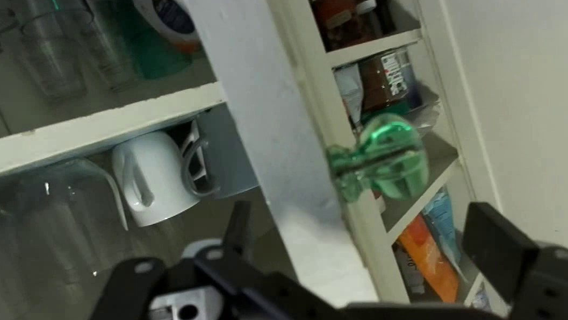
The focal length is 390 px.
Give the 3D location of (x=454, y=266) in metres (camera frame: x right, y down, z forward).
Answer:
(0.331, 0.206, 0.759)

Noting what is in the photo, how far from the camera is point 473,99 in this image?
2.512ft

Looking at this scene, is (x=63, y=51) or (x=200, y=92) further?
(x=63, y=51)

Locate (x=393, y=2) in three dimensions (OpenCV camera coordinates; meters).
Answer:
(0.222, -0.317, 0.809)

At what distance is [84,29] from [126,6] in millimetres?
74

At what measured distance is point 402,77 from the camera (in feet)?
2.461

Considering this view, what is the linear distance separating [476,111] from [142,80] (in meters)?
0.621

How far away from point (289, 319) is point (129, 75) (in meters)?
0.653

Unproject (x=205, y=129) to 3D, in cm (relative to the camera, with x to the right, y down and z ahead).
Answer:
(-9.2, -3.5, 46.3)

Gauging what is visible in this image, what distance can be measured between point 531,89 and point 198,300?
747 millimetres

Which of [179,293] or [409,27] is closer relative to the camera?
[179,293]

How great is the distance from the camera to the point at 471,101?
30.24 inches

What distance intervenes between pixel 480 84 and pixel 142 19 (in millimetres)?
609

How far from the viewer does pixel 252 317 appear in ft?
0.298

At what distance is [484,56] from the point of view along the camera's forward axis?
72.3 cm

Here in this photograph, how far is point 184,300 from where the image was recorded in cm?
11.1

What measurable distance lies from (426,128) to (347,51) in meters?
0.293

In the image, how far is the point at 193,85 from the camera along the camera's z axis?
74.7 centimetres

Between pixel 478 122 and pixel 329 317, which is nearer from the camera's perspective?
pixel 329 317

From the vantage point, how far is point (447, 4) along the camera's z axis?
0.738m

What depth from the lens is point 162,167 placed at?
45.1 centimetres

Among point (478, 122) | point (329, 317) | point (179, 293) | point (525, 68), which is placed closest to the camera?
point (329, 317)

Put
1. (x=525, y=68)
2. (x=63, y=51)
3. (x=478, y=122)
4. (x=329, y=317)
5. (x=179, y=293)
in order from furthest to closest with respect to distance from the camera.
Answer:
(x=478, y=122) > (x=525, y=68) > (x=63, y=51) > (x=179, y=293) > (x=329, y=317)
